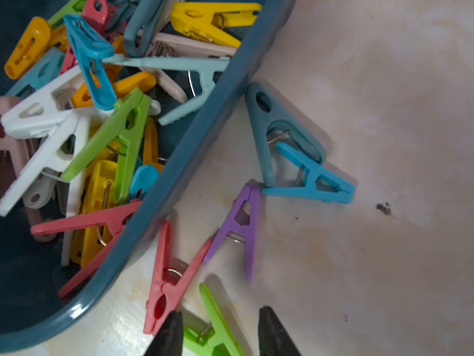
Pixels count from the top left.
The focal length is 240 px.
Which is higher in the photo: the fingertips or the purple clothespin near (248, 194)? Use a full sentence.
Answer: In the photo, the purple clothespin near (248, 194) appears higher than the fingertips.
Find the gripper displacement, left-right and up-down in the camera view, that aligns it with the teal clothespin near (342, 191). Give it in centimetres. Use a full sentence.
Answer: For the TCP to aim directly at the teal clothespin near (342, 191), the required in-plane correction is 7 cm right and 3 cm up.
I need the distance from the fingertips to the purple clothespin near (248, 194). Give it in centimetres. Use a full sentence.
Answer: The purple clothespin near (248, 194) sits 6 cm from the gripper's fingertips.
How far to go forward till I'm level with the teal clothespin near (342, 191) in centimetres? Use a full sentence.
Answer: Measured along the approach axis, the fingertips are short of the teal clothespin near (342, 191) by 6 cm.
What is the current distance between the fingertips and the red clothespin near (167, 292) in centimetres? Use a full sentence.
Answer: The separation between the fingertips and the red clothespin near (167, 292) measures 4 cm.
